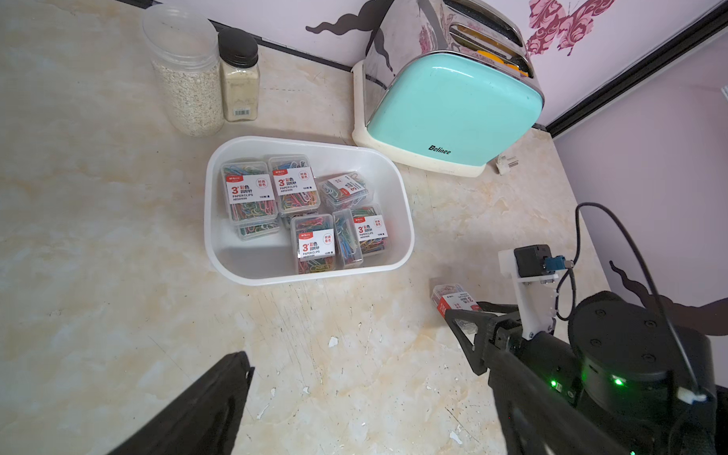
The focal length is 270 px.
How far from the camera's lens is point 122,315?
264 mm

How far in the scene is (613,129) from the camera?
0.678 metres

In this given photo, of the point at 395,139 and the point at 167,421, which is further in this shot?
the point at 395,139

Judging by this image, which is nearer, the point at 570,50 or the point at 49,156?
the point at 49,156

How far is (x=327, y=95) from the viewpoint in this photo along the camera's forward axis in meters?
0.459

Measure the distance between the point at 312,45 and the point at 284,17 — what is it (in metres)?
0.061

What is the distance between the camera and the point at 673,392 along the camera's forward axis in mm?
179

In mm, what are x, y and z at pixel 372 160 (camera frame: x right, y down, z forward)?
(12, -91, 384)

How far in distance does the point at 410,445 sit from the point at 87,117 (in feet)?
1.732

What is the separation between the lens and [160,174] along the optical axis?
1.037 ft

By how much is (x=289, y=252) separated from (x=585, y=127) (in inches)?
33.90

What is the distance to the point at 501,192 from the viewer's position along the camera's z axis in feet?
1.852

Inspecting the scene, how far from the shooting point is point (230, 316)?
29.9 centimetres

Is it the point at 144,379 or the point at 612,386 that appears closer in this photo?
the point at 612,386

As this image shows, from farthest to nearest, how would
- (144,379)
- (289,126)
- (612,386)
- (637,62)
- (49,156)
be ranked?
(637,62), (289,126), (49,156), (144,379), (612,386)

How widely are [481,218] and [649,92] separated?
1.775 ft

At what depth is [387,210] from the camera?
0.404 m

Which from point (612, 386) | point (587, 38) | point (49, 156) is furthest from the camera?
point (587, 38)

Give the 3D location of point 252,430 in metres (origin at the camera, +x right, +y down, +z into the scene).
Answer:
(-0.114, 0.193, 0.277)

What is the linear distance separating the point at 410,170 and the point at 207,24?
339mm

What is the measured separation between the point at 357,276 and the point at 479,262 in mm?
236

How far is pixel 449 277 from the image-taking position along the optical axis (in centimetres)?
43.8

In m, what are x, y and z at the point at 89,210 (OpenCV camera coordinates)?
(-0.288, -0.017, 0.279)
